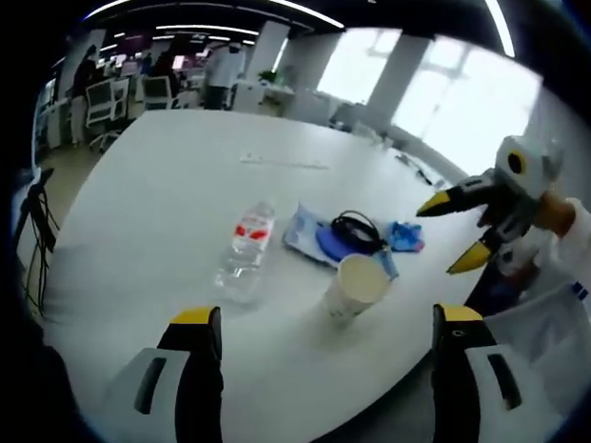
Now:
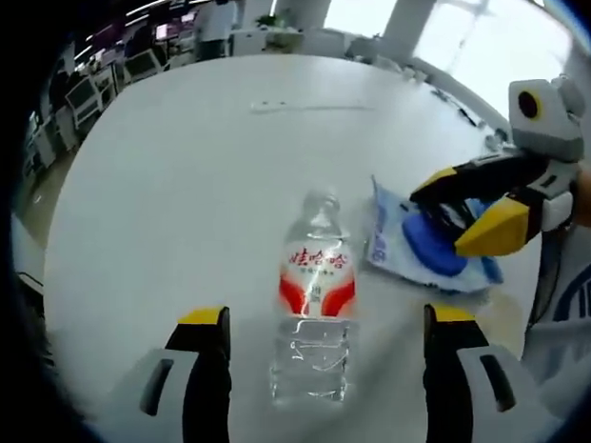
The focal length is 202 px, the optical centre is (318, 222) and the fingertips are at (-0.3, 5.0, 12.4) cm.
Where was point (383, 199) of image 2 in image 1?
[303, 215]
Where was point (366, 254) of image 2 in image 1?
[284, 238]
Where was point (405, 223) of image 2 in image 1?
[318, 232]
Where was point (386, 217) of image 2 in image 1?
[304, 225]
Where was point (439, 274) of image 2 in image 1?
[332, 259]
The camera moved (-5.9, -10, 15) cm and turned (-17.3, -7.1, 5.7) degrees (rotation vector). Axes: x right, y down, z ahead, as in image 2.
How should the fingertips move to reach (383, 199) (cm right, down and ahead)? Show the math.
In image 1: (303, 215)
Lens distortion: small
Corrected for the turn = (303, 215) rotated by (17.3, 7.1, -5.7) degrees = (324, 152)
Parallax in x = 324 - 383 = -59 px
Pixels from centre = 324 - 318 = 6 px
Depth = (focal length × move right - pixels from centre × move ahead) / parallax = (202 × (-5.9) - 6 × 15) / (-59) = (-1191.8 - 90) / (-59) = -1281.8 / (-59) = 21.7 cm
Right of the camera ≈ 7.2 cm
Down from the camera ≈ -2.5 cm
Offset = (right, down, depth) - fingertips = (7.2, -2.5, 21.7) - (-0.3, 5.0, 12.4) = (7.5, -7.5, 9.3) cm
Between the fingers? no
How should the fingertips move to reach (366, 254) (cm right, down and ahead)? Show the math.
In image 1: (284, 238)
Lens distortion: small
Corrected for the turn = (284, 238) rotated by (17.3, 7.1, -5.7) degrees = (308, 179)
Parallax in y = 179 - 254 = -75 px
Pixels from centre = 179 - 222 = -43 px
Depth = (focal length × move down - pixels from centre × move ahead) / parallax = (202 × (-10) - (-43) × 15) / (-75) = (-2020 - (-645)) / (-75) = -1375 / (-75) = 18.3 cm
Right of the camera ≈ 4.5 cm
Down from the camera ≈ 3.1 cm
Offset = (right, down, depth) - fingertips = (4.5, 3.1, 18.3) - (-0.3, 5.0, 12.4) = (4.8, -1.9, 5.9) cm
Between the fingers? no
